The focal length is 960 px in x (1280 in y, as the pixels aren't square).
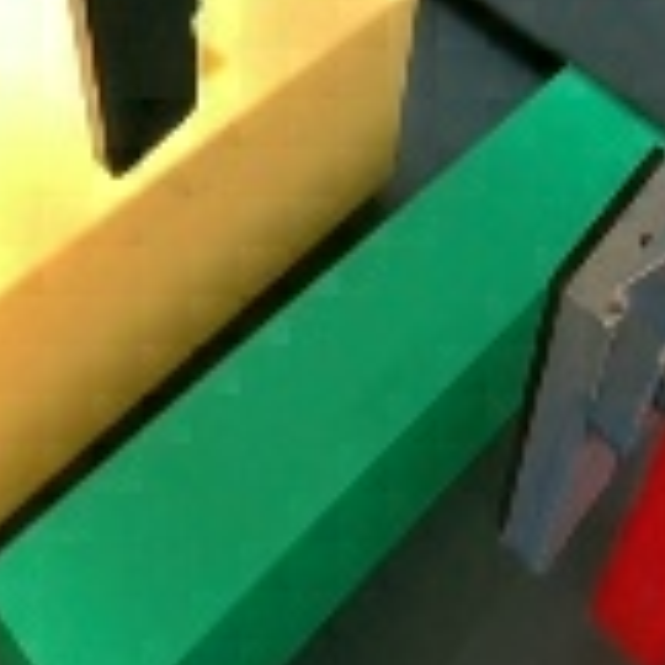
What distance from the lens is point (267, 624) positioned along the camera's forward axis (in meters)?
0.196

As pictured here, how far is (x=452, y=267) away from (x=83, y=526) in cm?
10.2

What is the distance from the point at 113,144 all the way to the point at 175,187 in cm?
6.2

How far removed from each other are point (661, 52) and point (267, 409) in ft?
0.619

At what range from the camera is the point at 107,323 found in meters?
0.224

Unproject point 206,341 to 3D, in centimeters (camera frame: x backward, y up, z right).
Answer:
(-26.5, -0.2, -3.5)

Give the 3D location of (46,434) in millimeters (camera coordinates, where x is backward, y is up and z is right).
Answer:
(-223, -18, -68)

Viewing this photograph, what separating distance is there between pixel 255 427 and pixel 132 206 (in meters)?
0.047

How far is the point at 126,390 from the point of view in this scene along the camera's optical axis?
9.43 inches

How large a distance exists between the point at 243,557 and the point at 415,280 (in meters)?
0.074

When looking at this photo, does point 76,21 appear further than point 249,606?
No

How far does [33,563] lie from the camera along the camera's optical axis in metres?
0.179

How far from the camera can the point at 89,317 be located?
0.217 m

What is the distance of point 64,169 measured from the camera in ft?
0.708

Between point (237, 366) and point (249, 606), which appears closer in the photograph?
point (249, 606)

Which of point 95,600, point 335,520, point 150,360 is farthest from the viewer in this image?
point 150,360

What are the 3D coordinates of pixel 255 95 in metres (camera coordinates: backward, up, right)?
(-0.236, 0.042, -0.019)

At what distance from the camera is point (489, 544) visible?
0.238 meters

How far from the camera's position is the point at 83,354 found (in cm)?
22.1

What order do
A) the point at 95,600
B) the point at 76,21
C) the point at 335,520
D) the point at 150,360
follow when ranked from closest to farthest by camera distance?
the point at 76,21 < the point at 95,600 < the point at 335,520 < the point at 150,360

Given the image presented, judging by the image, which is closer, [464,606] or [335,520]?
[335,520]

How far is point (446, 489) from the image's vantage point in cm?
24.6

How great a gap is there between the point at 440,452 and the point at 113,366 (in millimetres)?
80
